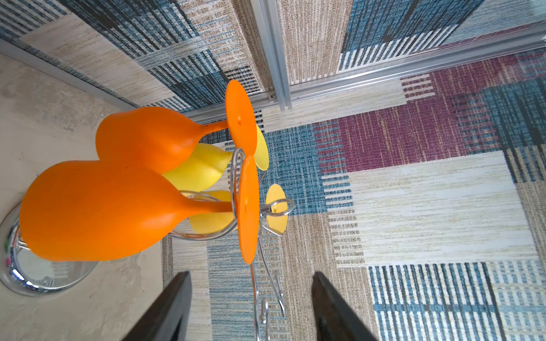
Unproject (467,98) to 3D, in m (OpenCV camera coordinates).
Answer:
(0.432, -0.152, 0.516)

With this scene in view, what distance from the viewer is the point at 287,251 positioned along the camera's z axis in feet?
1.796

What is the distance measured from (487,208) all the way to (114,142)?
2.194 ft

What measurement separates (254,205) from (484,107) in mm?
606

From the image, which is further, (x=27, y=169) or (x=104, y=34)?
(x=104, y=34)

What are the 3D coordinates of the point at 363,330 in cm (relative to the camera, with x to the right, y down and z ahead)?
(2.6, 4.4, 6.7)

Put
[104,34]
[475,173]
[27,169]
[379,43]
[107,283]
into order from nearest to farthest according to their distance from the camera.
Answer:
[27,169] < [104,34] < [107,283] < [379,43] < [475,173]

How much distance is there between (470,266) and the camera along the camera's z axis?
0.476 m

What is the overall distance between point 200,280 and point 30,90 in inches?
20.84

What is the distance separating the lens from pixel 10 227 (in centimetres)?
24.4

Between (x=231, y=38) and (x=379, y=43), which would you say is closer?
(x=231, y=38)

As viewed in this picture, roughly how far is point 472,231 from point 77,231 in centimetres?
64.8

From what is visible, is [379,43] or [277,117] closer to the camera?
[379,43]

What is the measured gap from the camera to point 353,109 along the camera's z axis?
55.7 cm

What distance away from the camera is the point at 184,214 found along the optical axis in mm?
172

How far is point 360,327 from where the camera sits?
0.067 m

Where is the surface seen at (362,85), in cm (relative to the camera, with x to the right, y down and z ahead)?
(22.3, -20.2, 55.2)

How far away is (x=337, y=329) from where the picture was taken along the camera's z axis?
71mm

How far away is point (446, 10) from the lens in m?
0.393

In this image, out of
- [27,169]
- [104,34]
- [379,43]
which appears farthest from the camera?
[379,43]

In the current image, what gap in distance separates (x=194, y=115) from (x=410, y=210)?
23.61 inches

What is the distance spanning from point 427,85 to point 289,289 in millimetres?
566

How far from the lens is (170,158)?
218 mm
